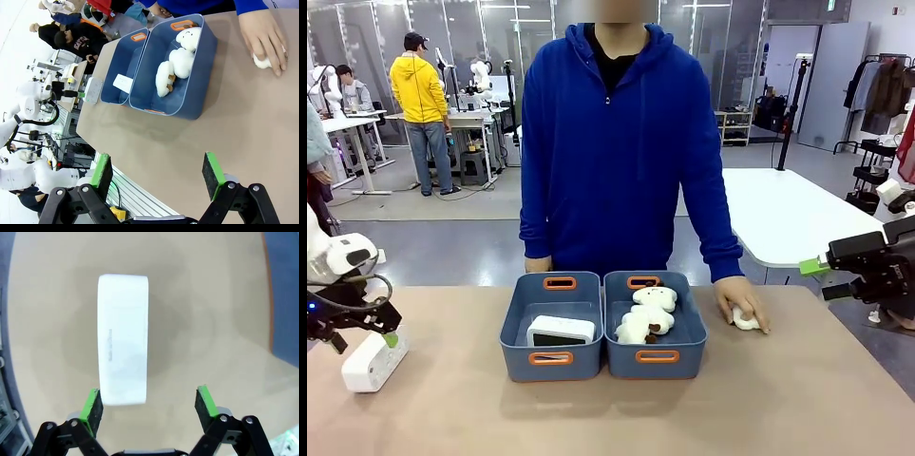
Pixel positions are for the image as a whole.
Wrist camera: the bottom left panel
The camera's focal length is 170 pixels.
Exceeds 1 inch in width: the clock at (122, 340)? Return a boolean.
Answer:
True
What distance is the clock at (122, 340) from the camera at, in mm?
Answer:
157
